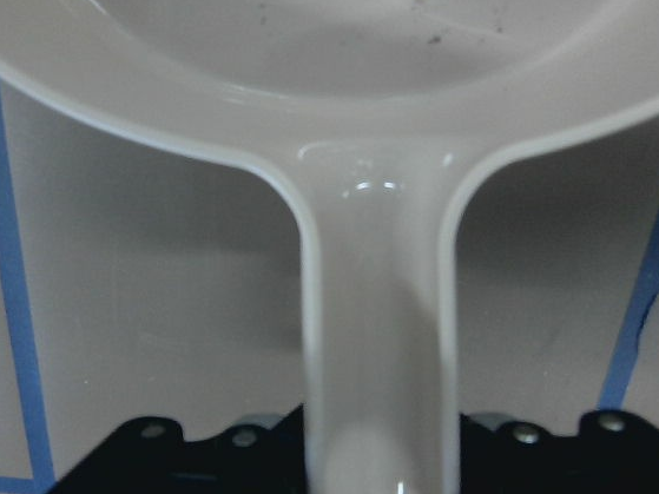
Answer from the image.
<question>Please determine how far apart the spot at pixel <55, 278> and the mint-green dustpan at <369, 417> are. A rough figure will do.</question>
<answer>I don't see the mint-green dustpan anywhere in the frame.</answer>
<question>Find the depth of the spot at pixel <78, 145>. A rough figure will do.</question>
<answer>7 in</answer>
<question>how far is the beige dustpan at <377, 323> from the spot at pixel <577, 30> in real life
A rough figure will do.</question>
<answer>4 in</answer>
